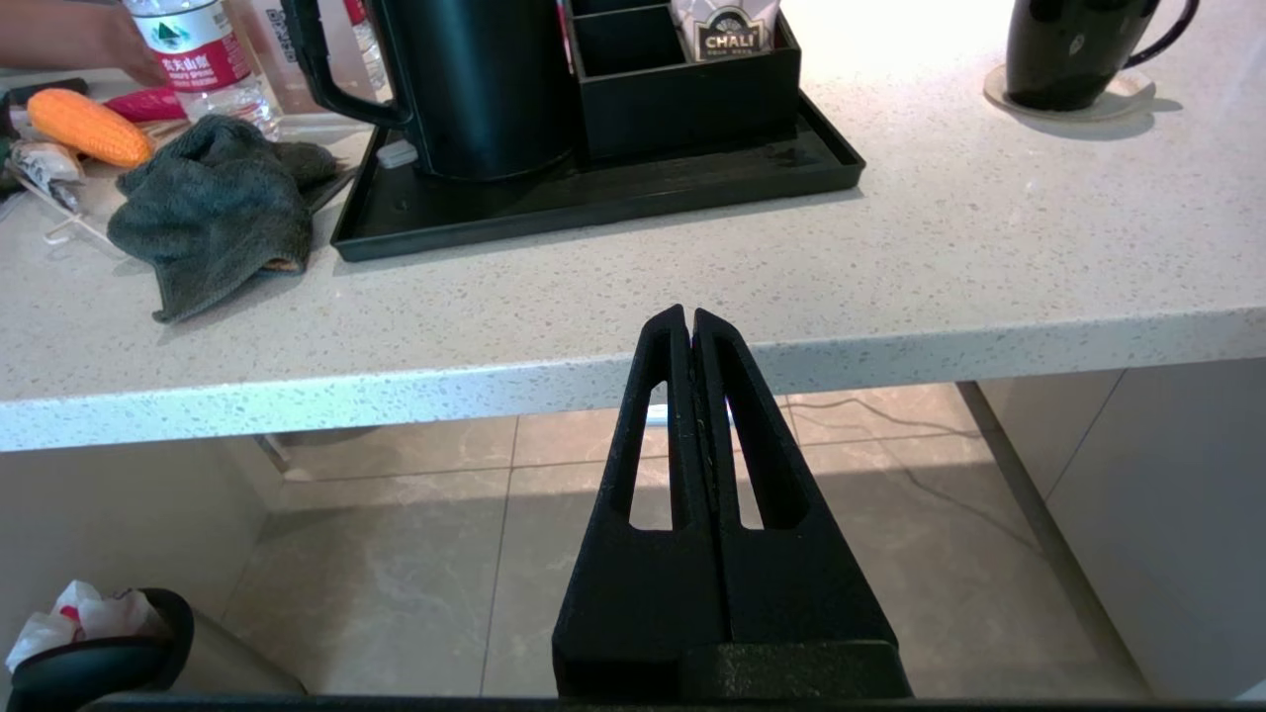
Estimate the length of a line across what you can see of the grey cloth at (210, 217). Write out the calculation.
Physical span ≈ 15.0 cm
Edges: (140, 258), (328, 151)
Span in pixels = √((328 - 140)² + (258 - 151)²) = 216 px
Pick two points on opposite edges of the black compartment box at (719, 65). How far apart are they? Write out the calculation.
Physical span ≈ 16.3 cm
Edges: (577, 80), (800, 58)
Span in pixels = √((800 - 577)² + (80 - 58)²) = 224 px
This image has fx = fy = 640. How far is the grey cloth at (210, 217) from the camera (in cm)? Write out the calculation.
Depth = focal length × physical span / span in pixels = 640 × 15.0 / 216 = 44.4 cm
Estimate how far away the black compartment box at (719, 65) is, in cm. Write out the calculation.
Depth = focal length × physical span / span in pixels = 640 × 16.3 / 224 = 46.6 cm
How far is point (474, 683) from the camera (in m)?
1.07
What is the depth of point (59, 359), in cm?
38.7
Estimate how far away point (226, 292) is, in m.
0.40
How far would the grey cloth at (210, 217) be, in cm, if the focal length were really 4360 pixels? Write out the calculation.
Depth = focal length × physical span / span in pixels = 4360 × 15.0 / 216 = 302.8 cm
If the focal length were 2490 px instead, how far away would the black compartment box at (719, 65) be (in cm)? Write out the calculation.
Depth = focal length × physical span / span in pixels = 2490 × 16.3 / 224 = 181.2 cm
